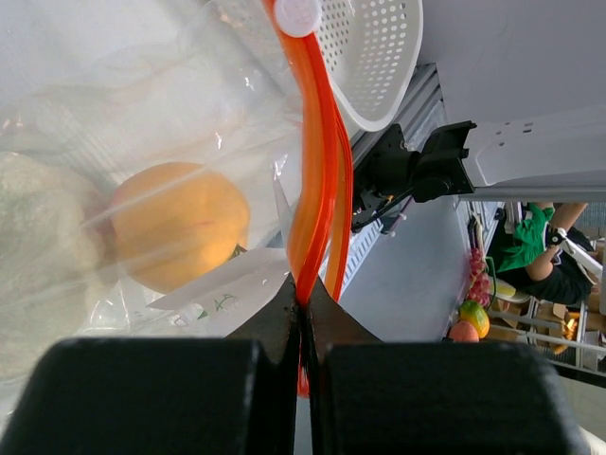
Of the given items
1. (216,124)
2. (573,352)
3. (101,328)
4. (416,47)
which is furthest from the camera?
(573,352)

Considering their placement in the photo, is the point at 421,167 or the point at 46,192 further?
the point at 421,167

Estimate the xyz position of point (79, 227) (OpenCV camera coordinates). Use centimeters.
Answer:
(-15.7, 0.1, 26.1)

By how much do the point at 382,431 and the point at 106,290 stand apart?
0.959ft

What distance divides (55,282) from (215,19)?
10.12 inches

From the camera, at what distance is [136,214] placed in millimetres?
275

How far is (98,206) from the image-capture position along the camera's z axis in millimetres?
270

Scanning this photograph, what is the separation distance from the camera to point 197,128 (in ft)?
1.080

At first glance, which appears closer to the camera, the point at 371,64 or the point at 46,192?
the point at 46,192

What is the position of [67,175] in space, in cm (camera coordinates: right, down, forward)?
(-16.1, -3.4, 25.4)

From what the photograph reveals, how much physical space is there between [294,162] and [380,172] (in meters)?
0.155

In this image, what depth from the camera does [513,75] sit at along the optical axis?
0.649 m

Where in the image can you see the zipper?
(317, 171)

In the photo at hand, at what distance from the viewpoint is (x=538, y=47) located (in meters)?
0.602

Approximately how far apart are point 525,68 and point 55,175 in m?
0.712

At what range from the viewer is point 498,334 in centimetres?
416.2

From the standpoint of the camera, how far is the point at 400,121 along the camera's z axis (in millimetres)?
621

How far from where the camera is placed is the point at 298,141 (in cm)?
42.9
